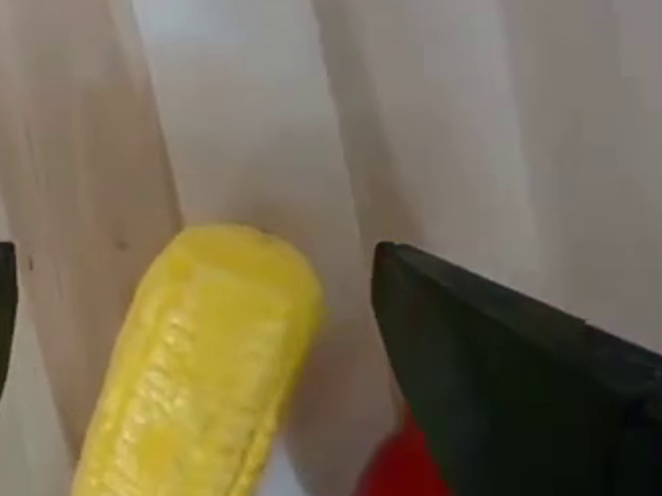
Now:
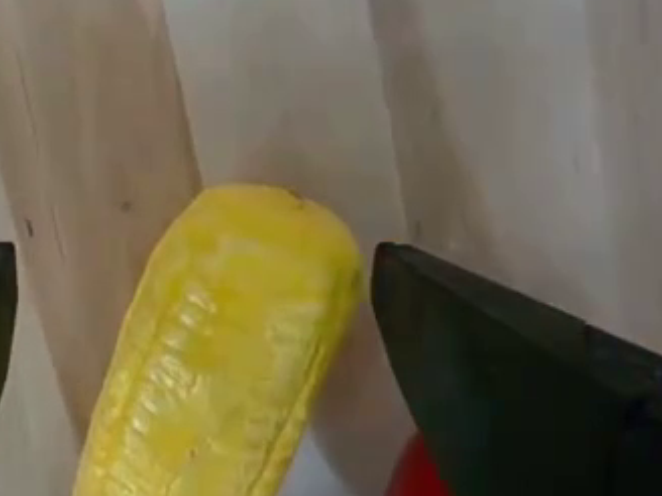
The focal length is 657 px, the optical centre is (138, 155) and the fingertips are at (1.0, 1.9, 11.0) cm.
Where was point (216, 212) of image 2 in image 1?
[195, 247]
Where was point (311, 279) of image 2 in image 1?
[278, 303]
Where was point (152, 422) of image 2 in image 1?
[140, 433]
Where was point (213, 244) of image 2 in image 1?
[192, 274]
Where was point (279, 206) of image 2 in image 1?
[249, 241]
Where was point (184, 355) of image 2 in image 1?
[168, 372]
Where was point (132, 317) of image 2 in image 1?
[122, 340]
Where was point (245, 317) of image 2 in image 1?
[220, 337]
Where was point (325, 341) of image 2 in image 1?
[291, 358]
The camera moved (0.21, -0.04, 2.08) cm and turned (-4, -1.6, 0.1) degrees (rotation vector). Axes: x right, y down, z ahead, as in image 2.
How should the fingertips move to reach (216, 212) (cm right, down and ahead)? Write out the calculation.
Match in image 1: (195, 247)
Lens distortion: small
With the camera's turn undone = (195, 247) rotated by (4, 1.6, -0.1) degrees = (213, 201)
Parallax in y = 201 - 212 = -11 px
Pixels from centre = 201 - 155 = 46 px
Depth = (focal length × move down - pixels from centre × move ahead) / parallax = (657 × (-0.04) - 46 × 2.08) / (-11) = (-26.28 - 95.68) / (-11) = -121.96 / (-11) = 11.1 cm
Right of the camera = (x - centre x) × depth / focal length = (216 - 138) × 11.1 / 657 = 1.3 cm
Down from the camera = (y - centre y) × depth / focal length = (212 - 155) × 11.1 / 657 = 1.0 cm
Offset = (right, down, depth) - fingertips = (1.3, 1.0, 11.1) - (1.0, 1.9, 11.0) = (0.3, -0.9, 0.1) cm
Between the fingers? yes
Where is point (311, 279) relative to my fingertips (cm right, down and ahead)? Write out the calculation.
Match in image 1: (278, 303)
Lens distortion: small
With the camera's turn undone = (278, 303) rotated by (4, 1.6, -0.1) degrees = (296, 256)
Parallax in y = 256 - 279 = -23 px
Pixels from centre = 256 - 155 = 101 px
Depth = (focal length × move down - pixels from centre × move ahead) / parallax = (657 × (-0.04) - 101 × 2.08) / (-23) = (-26.28 - 210.08) / (-23) = -236.36 / (-23) = 10.3 cm
Right of the camera = (x - centre x) × depth / focal length = (311 - 138) × 10.3 / 657 = 2.7 cm
Down from the camera = (y - centre y) × depth / focal length = (279 - 155) × 10.3 / 657 = 1.9 cm
Offset = (right, down, depth) - fingertips = (2.7, 1.9, 10.3) - (1.0, 1.9, 11.0) = (1.7, 0.0, -0.7) cm
Between the fingers? yes
